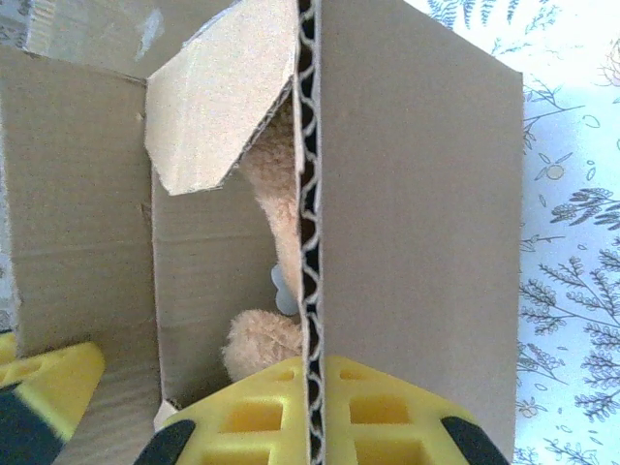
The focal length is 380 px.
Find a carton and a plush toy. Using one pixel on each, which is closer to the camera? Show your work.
Carton: at (139, 257), depth ≈ 20.5 cm
Plush toy: at (265, 338), depth ≈ 18.2 cm
Compare the depths: 18.2 < 20.5
Closer: plush toy
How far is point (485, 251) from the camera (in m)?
0.174
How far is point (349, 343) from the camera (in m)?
0.113
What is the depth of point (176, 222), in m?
0.215
